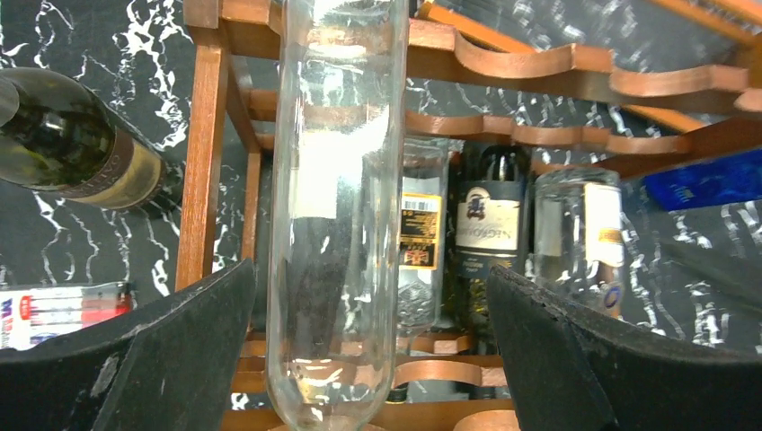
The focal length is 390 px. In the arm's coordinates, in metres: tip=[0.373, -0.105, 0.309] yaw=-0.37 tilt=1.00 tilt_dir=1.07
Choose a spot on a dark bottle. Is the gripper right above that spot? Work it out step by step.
Dark bottle: pixel (72, 145)
Where the gripper would land: (363, 265)
Error right in the picture ≈ -0.157 m
Error up in the picture ≈ 0.069 m
Picture right, in the arm's axes = (cos(yaw), sin(yaw)) = (cos(-0.37), sin(-0.37)) = (0.932, -0.362)
Picture up, in the arm's axes = (-sin(yaw), cos(yaw)) = (0.362, 0.932)
Move = error right * picture right + error up * picture up = -0.157 * (0.932, -0.362) + 0.069 * (0.362, 0.932) = (-0.121, 0.121) m
New position = tip + move = (0.373, -0.105) + (-0.121, 0.121) = (0.252, 0.016) m
Distance to move = sqrt((-0.121)^2 + 0.121^2) = 0.171 m
Lined up (within 0.02 m)? 0.171 >= 0.02, so no
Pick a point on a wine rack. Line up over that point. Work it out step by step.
Wine rack: pixel (202, 180)
Where the gripper would land: (363, 265)
Error right in the picture ≈ -0.072 m
Error up in the picture ≈ 0.040 m
Picture right, in the arm's axes = (cos(yaw), sin(yaw)) = (cos(-0.37), sin(-0.37)) = (0.932, -0.362)
Picture up, in the arm's axes = (-sin(yaw), cos(yaw)) = (0.362, 0.932)
Move = error right * picture right + error up * picture up = -0.072 * (0.932, -0.362) + 0.040 * (0.362, 0.932) = (-0.053, 0.063) m
New position = tip + move = (0.373, -0.105) + (-0.053, 0.063) = (0.320, -0.042) m
Distance to move = sqrt((-0.053)^2 + 0.063^2) = 0.082 m
Lined up already (within 0.02 m)? 0.082 >= 0.02, so no
